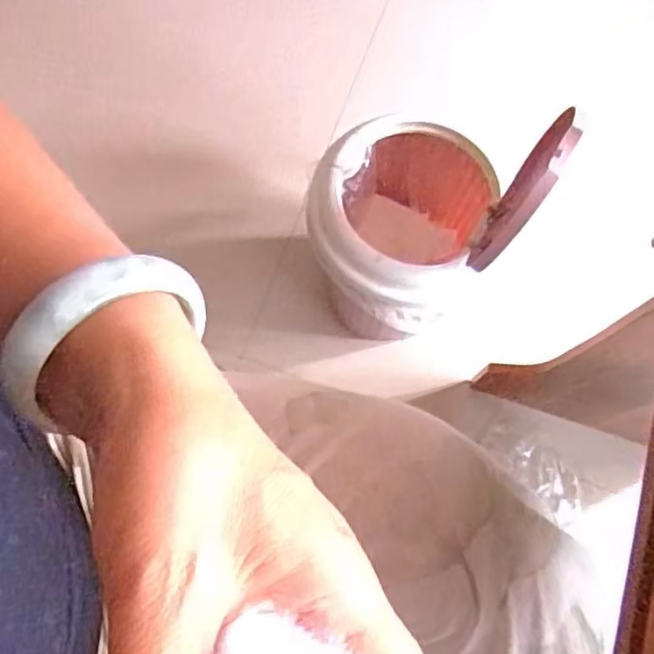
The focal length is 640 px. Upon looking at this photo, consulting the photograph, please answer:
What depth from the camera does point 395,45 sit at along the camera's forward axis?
1475 mm

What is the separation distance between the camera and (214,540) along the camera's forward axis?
0.514 feet

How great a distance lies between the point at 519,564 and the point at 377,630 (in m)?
0.234

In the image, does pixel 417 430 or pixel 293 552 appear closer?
pixel 293 552

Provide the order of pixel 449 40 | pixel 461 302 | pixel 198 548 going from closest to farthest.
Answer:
pixel 198 548 → pixel 461 302 → pixel 449 40

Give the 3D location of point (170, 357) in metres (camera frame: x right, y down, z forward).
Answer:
(-0.044, 0.009, 0.180)

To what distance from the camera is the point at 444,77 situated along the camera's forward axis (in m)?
1.542

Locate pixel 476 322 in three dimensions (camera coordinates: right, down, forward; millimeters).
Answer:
(284, -9, 1217)

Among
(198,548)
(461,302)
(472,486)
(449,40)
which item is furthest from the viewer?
(449,40)

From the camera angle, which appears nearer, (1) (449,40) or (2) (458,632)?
(2) (458,632)

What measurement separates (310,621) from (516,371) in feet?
2.379

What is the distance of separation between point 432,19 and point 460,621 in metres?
1.414

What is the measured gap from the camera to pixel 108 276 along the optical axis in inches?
7.71

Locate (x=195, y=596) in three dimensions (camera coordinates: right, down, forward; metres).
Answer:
(-0.031, 0.063, 0.151)

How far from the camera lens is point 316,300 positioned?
41.05 inches

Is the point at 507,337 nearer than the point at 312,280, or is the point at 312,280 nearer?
the point at 312,280

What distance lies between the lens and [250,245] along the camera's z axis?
1050 mm

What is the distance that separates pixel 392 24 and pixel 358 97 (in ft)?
0.577

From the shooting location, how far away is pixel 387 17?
4.635 feet

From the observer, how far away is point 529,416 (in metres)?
0.922

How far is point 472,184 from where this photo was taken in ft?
2.639

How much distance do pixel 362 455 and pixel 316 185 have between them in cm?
43.3

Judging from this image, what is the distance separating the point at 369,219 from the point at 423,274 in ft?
0.885
